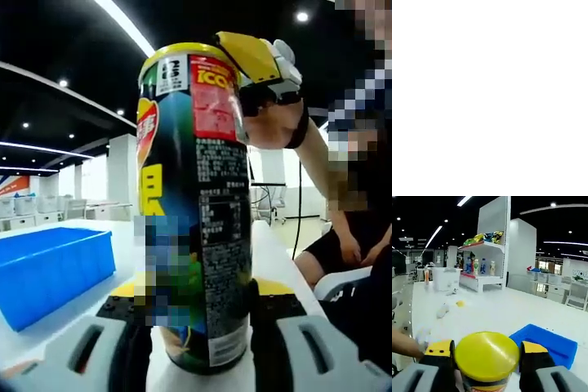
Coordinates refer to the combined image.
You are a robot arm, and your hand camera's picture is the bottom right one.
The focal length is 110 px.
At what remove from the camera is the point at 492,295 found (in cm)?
109.3

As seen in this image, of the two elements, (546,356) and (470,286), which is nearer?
(546,356)

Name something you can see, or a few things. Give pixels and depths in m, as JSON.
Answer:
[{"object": "yellow lid", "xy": [486, 355], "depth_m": 0.082}, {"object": "blue box", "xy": [551, 343], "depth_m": 0.354}]

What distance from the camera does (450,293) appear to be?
3.319ft

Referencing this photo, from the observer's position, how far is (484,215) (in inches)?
57.47

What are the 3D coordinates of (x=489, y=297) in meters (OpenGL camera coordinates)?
(-0.002, -0.032, -1.026)

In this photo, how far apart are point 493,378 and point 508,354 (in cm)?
2.6

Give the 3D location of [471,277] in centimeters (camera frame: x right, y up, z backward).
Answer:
(-20.1, 18.3, -117.1)

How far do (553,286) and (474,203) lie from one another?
3073 millimetres

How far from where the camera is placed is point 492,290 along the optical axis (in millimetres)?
1309

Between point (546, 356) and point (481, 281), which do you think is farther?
point (481, 281)

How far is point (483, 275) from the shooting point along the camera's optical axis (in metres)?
1.234

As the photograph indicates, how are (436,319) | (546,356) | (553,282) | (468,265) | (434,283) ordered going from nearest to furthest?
(546,356) < (436,319) < (434,283) < (468,265) < (553,282)

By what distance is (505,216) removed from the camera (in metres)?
1.128

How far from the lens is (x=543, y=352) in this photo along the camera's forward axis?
0.076m

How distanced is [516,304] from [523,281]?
220.1cm

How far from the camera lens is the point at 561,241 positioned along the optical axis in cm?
394.1

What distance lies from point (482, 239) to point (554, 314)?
39.80 inches
